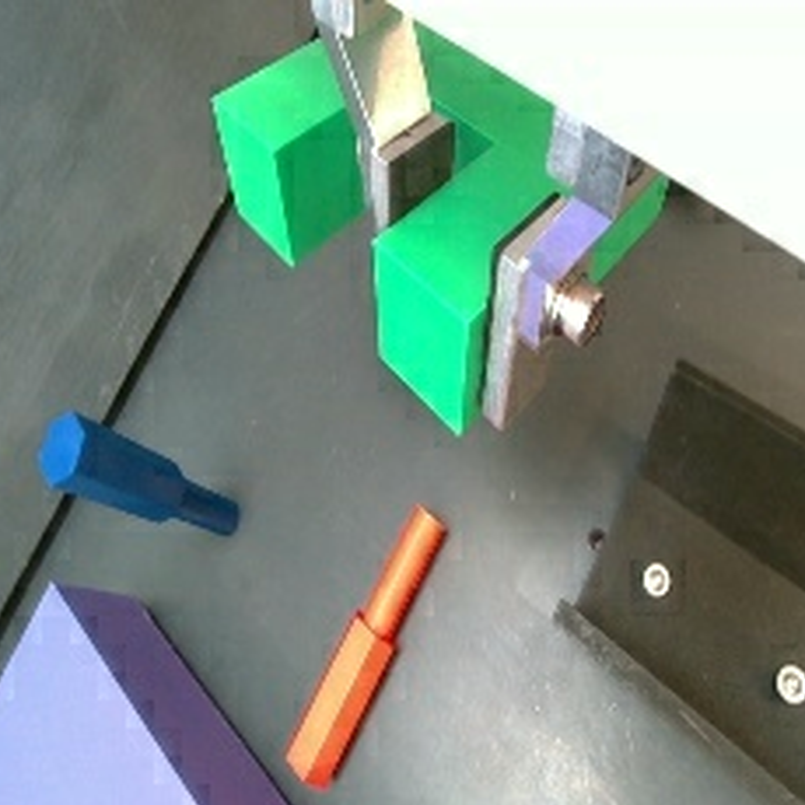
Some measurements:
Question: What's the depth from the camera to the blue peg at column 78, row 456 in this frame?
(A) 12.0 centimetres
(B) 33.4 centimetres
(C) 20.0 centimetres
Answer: C

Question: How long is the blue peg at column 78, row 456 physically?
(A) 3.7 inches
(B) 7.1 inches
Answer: A

